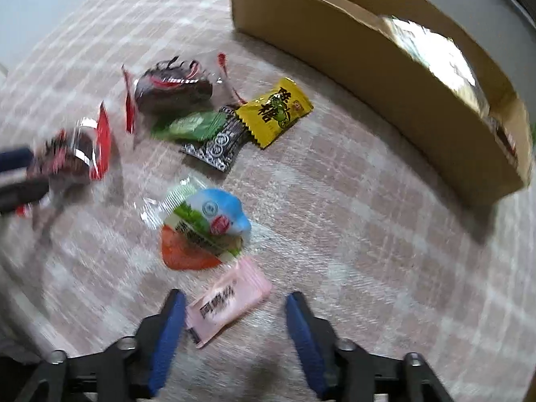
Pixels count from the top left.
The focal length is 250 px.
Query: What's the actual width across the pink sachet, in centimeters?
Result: 2.0cm
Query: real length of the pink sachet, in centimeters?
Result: 4.8cm
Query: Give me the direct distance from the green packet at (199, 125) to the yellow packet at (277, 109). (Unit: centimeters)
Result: 4.6cm
